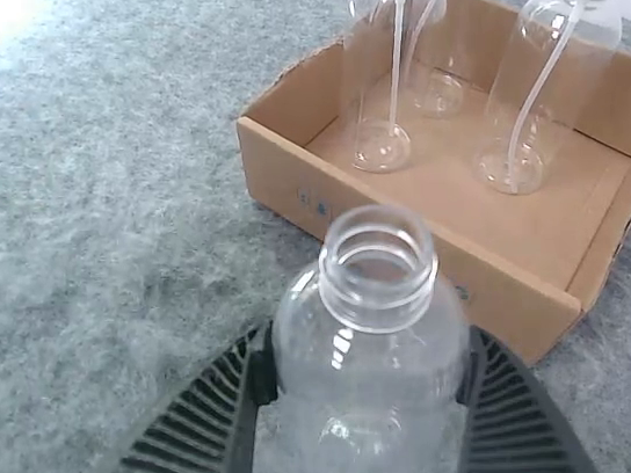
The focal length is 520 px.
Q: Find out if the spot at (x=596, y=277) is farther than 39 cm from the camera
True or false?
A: false
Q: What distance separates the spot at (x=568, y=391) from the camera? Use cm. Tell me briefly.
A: Looking through the camera, the spot at (x=568, y=391) is about 21.8 cm away.
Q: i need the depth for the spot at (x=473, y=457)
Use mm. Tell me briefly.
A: Along the camera's viewing axis, the spot at (x=473, y=457) is 89 mm out.
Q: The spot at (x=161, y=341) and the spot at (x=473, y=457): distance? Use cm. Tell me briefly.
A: The distance separating the spot at (x=161, y=341) and the spot at (x=473, y=457) is roughly 16.7 cm.
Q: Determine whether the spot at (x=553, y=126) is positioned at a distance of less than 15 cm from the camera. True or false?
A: false
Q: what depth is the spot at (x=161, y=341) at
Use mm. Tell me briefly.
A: The range from the camera to the spot at (x=161, y=341) is 228 mm.
